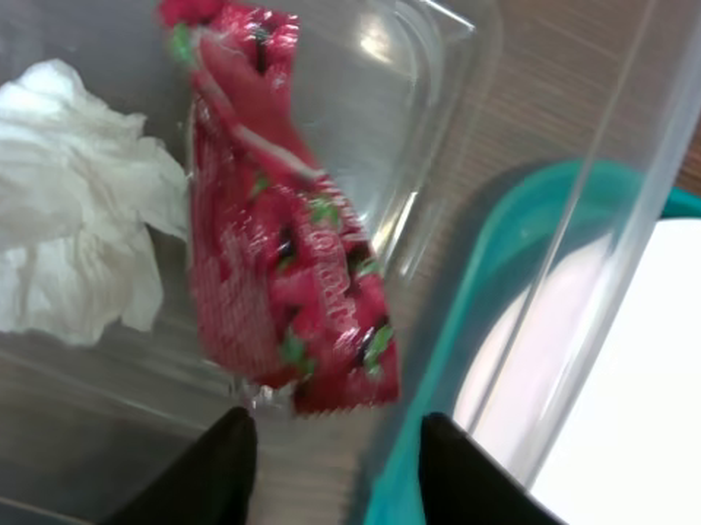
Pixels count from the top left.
Operator: what depth is the surface at (402, 201) at
Use a full sentence.
Robot: From the viewpoint of this photo, the surface at (402, 201) is 18.8 centimetres away.
Operator: The surface at (97, 178) or the surface at (450, 435), farther from camera? Use a full sentence.
Robot: Depth comparison of the surface at (97, 178) and the surface at (450, 435): the farther is the surface at (97, 178).
Operator: Distance, the surface at (650, 283) to the surface at (97, 178)? Use a full sentence.
Robot: The surface at (97, 178) lies at a distance from the surface at (650, 283) of about 21.5 centimetres.
Operator: What's the depth to the surface at (589, 44)? Use a full sentence.
Robot: The camera is separated from the surface at (589, 44) by 19.5 centimetres.
Operator: What's the camera's distance to the surface at (587, 410)? Use a full sentence.
Robot: The camera is separated from the surface at (587, 410) by 20.2 centimetres.
Operator: What's the straight distance from the surface at (402, 201) over to the surface at (450, 435)? Use a full sentence.
Robot: The 3D distance between the surface at (402, 201) and the surface at (450, 435) comes to 12.0 centimetres.
Operator: I need to know if the surface at (694, 232) is closer than 10 centimetres to the camera. (yes/no)
Robot: no
Operator: the depth at the surface at (650, 283)? Use a full sentence.
Robot: Judging by eye, the surface at (650, 283) is 19.6 centimetres from the camera.
